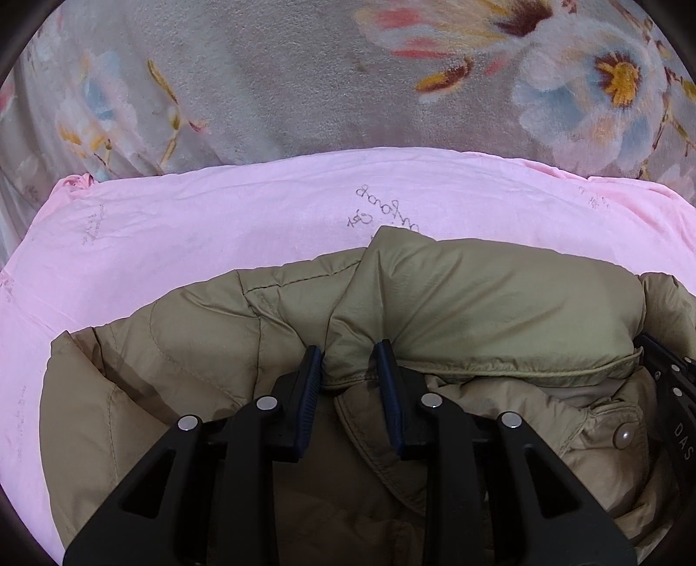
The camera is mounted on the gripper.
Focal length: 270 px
Q: Please report the distance between the lens and the pink sheet at (218, 231). A rough figure will do. Say it as you would aloud.
A: seventeen centimetres
Q: What distance separates the grey floral blanket at (283, 79) from the camera? A rough figure will do. Say it as you would aloud.
A: eighteen centimetres
Q: Quick one: depth of the spot at (363, 176)? A rough figure will do. Say it as you would aloud.
A: seventeen centimetres
Q: Range to the spot at (296, 504)? A rough figure will do. Say it as you would aloud.
A: eight centimetres
Q: Which object has the greater depth, the spot at (450, 106) or the spot at (389, 497)?
A: the spot at (450, 106)
Q: How far from the camera would you say the spot at (449, 95) is? A rough figure will do. Say it as you would aloud.
A: eighteen centimetres
